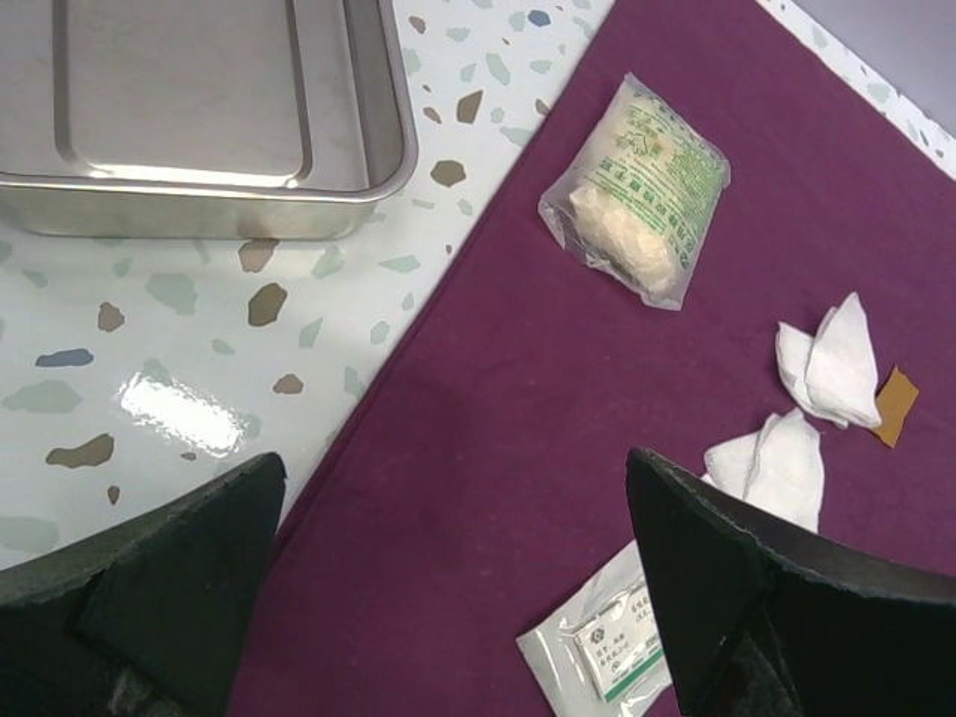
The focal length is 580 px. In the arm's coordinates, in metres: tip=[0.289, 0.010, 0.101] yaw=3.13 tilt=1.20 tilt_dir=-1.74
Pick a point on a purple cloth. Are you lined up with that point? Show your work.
Purple cloth: pixel (463, 504)
Going straight down, the gripper lands at: (379, 493)
Offset right in the image ≈ 0.034 m
Offset up in the image ≈ -0.003 m
Image right, in the arm's axes = (cos(yaw), sin(yaw)) = (cos(3.13), sin(3.13)) = (-1.000, 0.012)
Image up, in the arm's axes = (-sin(yaw), cos(yaw)) = (-0.012, -1.000)
Move = offset right · image right + offset up · image up = 0.034 · (-1.000, 0.012) + (-0.003) · (-0.012, -1.000) = (-0.034, 0.003) m
New position = tip + move = (0.289, 0.010) + (-0.034, 0.003) = (0.255, 0.013) m
Distance to move = √((-0.034)² + 0.003²) = 0.034 m
Lined up (within 0.02 m)? 0.034 ≥ 0.02, so no
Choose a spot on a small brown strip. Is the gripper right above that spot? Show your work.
Small brown strip: pixel (898, 395)
Going straight down, the gripper lands at: (379, 493)
Offset right in the image ≈ 0.331 m
Offset up in the image ≈ 0.073 m
Image right, in the arm's axes = (cos(yaw), sin(yaw)) = (cos(3.13), sin(3.13)) = (-1.000, 0.012)
Image up, in the arm's axes = (-sin(yaw), cos(yaw)) = (-0.012, -1.000)
Move = offset right · image right + offset up · image up = 0.331 · (-1.000, 0.012) + 0.073 · (-0.012, -1.000) = (-0.332, -0.069) m
New position = tip + move = (0.289, 0.010) + (-0.332, -0.069) = (-0.043, -0.059) m
Distance to move = √((-0.332)² + (-0.069)²) = 0.339 m
Lined up (within 0.02 m)? 0.339 ≥ 0.02, so no
